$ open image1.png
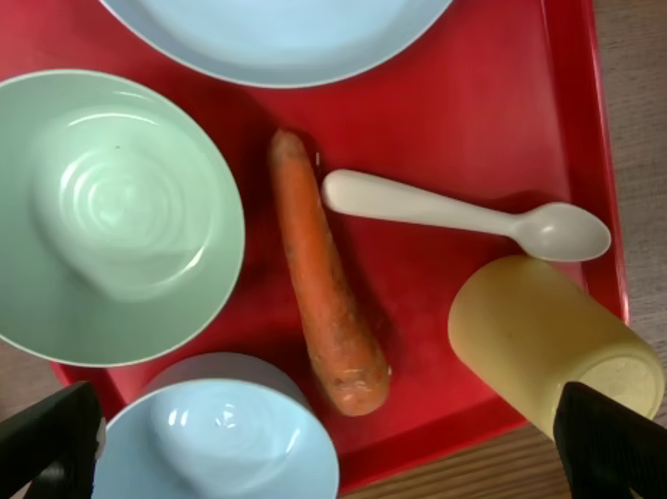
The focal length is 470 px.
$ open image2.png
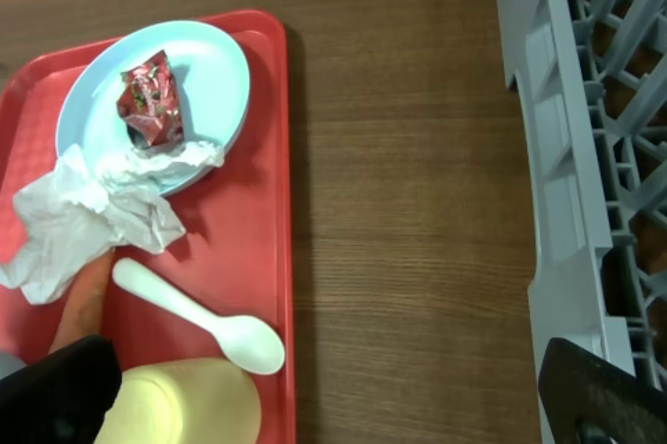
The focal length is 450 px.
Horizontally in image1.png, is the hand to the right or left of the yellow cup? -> left
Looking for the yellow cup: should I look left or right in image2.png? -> left
